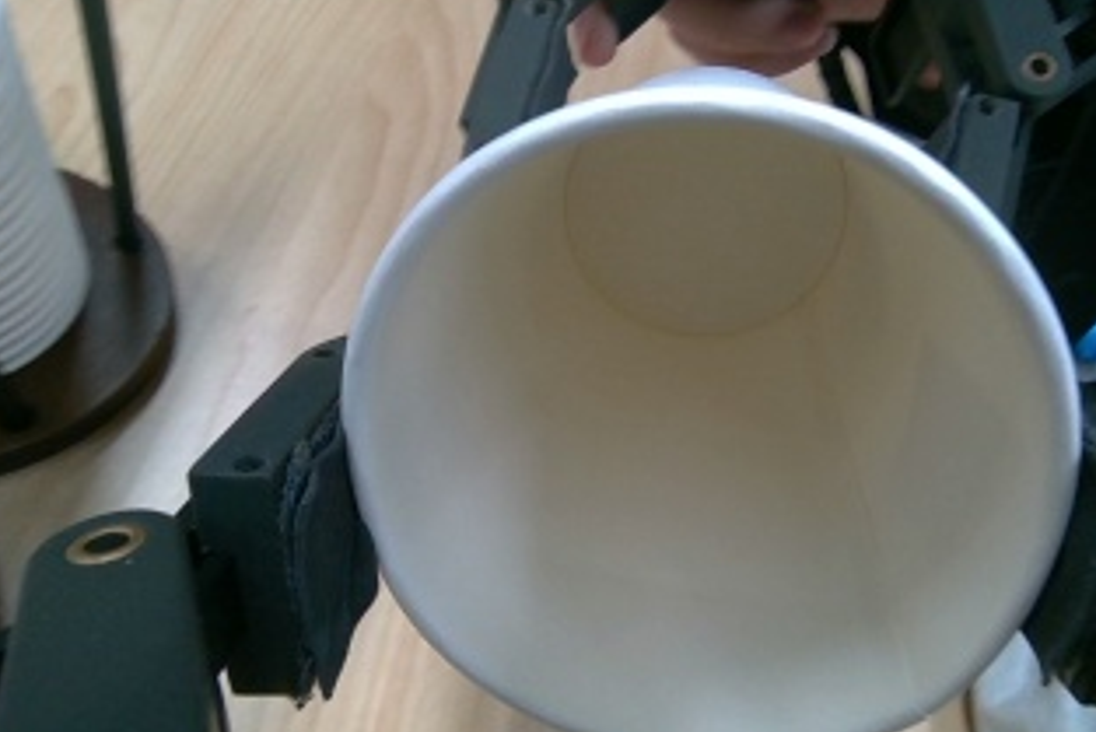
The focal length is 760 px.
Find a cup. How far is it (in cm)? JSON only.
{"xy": [712, 383], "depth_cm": 14.0}
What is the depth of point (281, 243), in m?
0.261
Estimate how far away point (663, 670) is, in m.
0.089
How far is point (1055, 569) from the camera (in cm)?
7.6
